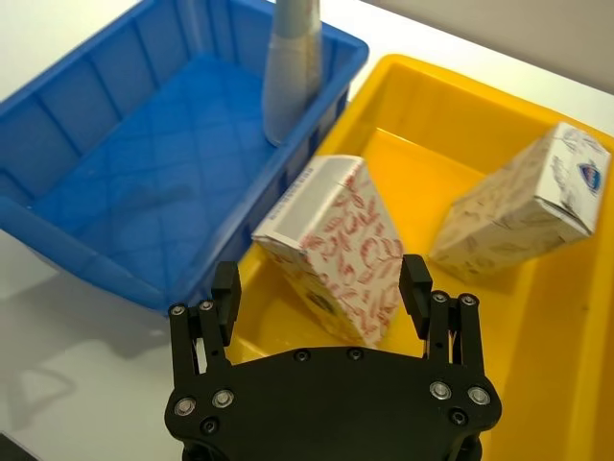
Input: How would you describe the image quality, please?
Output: Slightly soft and grainy
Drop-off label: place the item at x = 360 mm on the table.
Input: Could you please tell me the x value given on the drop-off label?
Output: 360 mm
Input: Does pixel <279, 300> or pixel <496, 237> sit farther from the camera?
Output: pixel <279, 300>
Input: Tell me the distance from the viewpoint to pixel <200, 23>. [cm]
Output: 34.9
Input: Which is the more distant of the tilted cream box located at <337, 249> and pixel <380, 272>?
Output: pixel <380, 272>
Input: Depth reading at pixel <182, 351> in cm?
Output: 13.5
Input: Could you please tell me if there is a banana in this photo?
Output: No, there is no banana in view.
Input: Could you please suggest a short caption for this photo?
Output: Robot gripper above colourful bins
